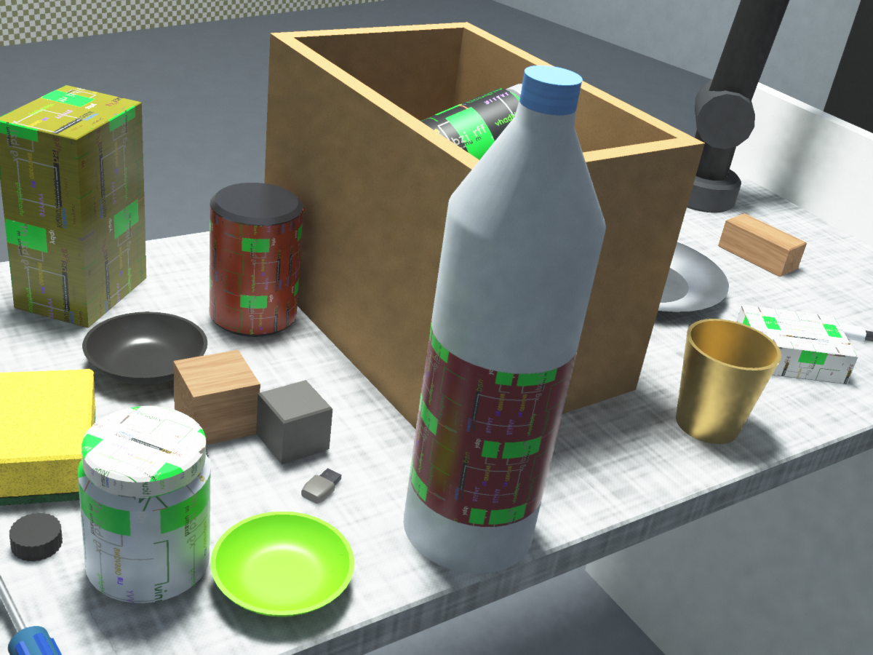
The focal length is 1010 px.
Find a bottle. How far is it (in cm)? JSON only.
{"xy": [504, 334], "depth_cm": 54.9}
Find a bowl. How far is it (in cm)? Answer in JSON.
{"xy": [282, 563], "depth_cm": 62.4}
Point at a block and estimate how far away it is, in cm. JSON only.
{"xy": [294, 421], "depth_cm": 69.3}
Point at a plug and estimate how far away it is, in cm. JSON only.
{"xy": [321, 486], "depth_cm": 68.2}
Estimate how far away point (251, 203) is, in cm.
80.5
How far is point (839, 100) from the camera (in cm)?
366.2
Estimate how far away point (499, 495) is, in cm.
61.0
